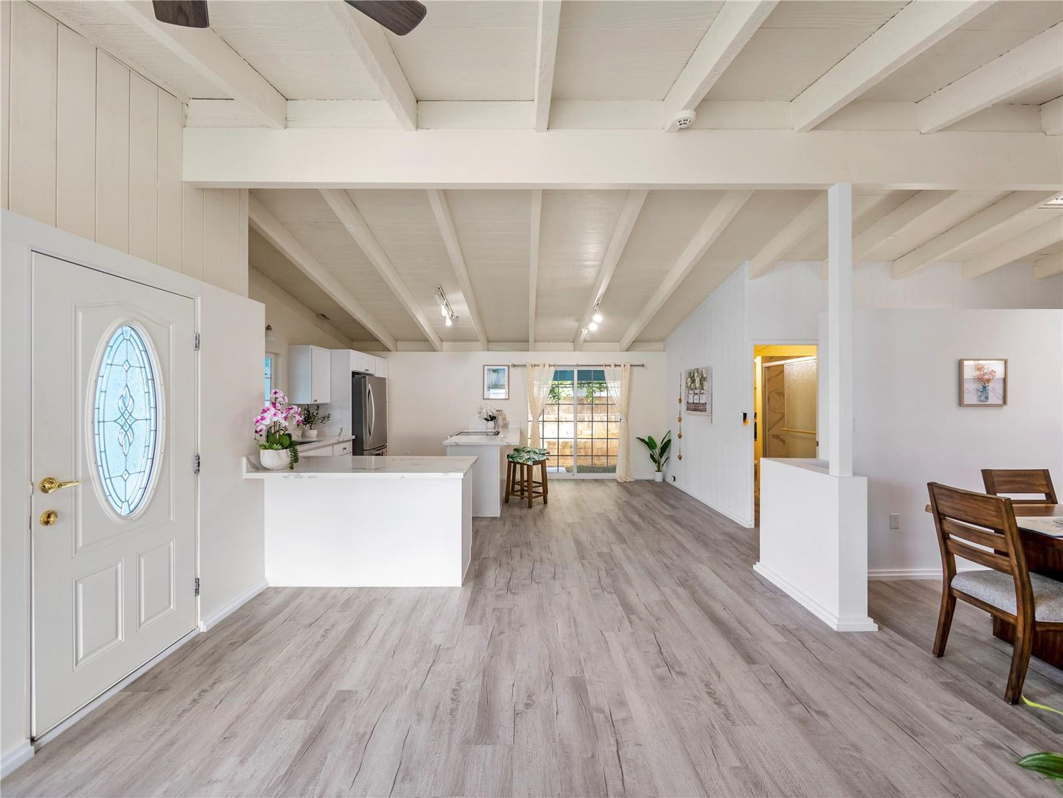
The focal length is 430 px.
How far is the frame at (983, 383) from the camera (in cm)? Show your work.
Edges: (958, 383), (1006, 383)
Real span ≈ 38.6 cm
Apparent span = 1006 − 958 = 48 px
Depth = focal length × real span / apparent span = 430 × 38.6 / 48 = 345.8 cm
